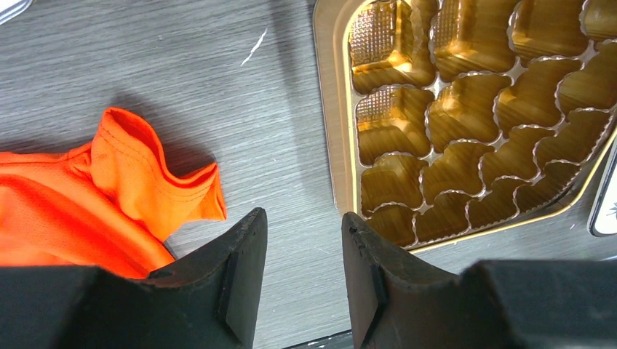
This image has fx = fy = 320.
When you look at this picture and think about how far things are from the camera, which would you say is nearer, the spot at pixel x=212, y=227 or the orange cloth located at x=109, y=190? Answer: The orange cloth located at x=109, y=190
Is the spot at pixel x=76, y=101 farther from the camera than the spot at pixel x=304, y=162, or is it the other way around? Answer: The spot at pixel x=304, y=162
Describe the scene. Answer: A bright orange piece of fabric lies at the left on a grey wood-grain surface, and a box with a gold, many-compartment plastic insert sits at the upper right. Two black gripper fingers reach in from the bottom. Parts of other pale objects show at the top left and right edges.
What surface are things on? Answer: They are on a grey surface with a wood-grain look.
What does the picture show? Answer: It shows a black gripper over a grey surface, with orange fabric on one side and an empty gold compartment tray in a box on the other.
